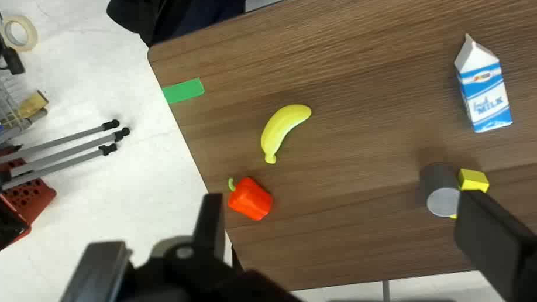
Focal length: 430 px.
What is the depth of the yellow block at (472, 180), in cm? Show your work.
Actual span ≈ 3.6 cm
Edges: (459, 179), (488, 182)
Apparent span = sqrt((488 - 459)^2 + (182 - 179)^2) = 29 px
Distance = focal length * actual span / apparent span = 430 * 3.6 / 29 = 53.4 cm
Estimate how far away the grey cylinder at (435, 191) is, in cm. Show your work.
Actual span ≈ 4.2 cm
Edges: (423, 194), (458, 186)
Apparent span = sqrt((458 - 423)^2 + (194 - 186)^2) = 36 px
Distance = focal length * actual span / apparent span = 430 * 4.2 / 36 = 50.2 cm
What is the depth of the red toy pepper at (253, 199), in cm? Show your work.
Actual span ≈ 6.5 cm
Edges: (230, 188), (270, 208)
Apparent span = sqrt((270 - 230)^2 + (208 - 188)^2) = 45 px
Distance = focal length * actual span / apparent span = 430 * 6.5 / 45 = 62.1 cm
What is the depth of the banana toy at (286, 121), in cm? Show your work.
Actual span ≈ 7.8 cm
Edges: (264, 151), (299, 104)
Apparent span = sqrt((299 - 264)^2 + (151 - 104)^2) = 59 px
Distance = focal length * actual span / apparent span = 430 * 7.8 / 59 = 56.8 cm
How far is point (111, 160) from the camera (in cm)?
158.7
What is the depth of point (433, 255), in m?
0.640
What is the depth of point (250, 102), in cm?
58.3
